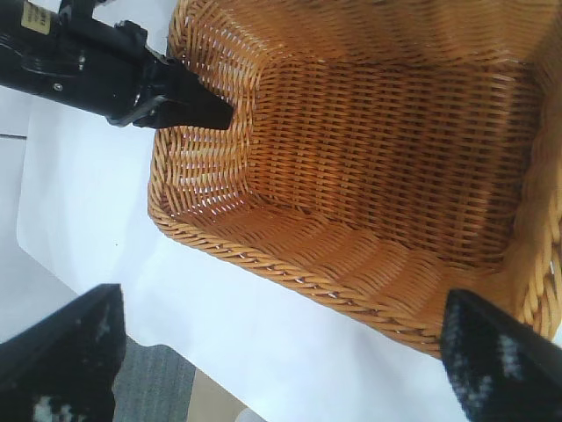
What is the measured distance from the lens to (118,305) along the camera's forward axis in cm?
11.5

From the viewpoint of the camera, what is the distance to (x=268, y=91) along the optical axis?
370 mm

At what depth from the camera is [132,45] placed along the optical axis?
260 millimetres

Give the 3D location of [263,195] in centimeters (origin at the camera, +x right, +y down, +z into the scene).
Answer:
(-1.8, -0.5, 37.1)

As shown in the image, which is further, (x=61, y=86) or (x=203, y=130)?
(x=203, y=130)

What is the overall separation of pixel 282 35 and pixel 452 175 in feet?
0.507

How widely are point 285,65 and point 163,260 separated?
252mm

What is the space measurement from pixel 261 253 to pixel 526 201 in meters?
0.145

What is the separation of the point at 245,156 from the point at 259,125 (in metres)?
0.030

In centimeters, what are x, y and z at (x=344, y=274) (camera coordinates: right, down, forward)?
(3.2, 4.0, 24.6)

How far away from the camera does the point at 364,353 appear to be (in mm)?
340

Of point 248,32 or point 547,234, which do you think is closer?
point 547,234

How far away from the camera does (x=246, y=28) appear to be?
32.4 centimetres

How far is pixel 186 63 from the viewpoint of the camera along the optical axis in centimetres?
31.5

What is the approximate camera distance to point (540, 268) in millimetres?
183

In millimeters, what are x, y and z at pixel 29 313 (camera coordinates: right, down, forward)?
(-409, 178, 721)

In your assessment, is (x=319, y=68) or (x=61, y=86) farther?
(x=319, y=68)

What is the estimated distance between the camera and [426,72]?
0.287 m

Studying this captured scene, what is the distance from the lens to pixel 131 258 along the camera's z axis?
525mm

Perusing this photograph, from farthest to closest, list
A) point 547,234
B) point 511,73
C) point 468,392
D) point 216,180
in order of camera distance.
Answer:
point 216,180 → point 511,73 → point 547,234 → point 468,392

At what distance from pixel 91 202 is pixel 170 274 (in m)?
0.181

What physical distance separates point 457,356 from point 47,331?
3.69 inches

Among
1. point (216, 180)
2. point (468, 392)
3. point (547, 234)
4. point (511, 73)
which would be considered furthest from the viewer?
point (216, 180)
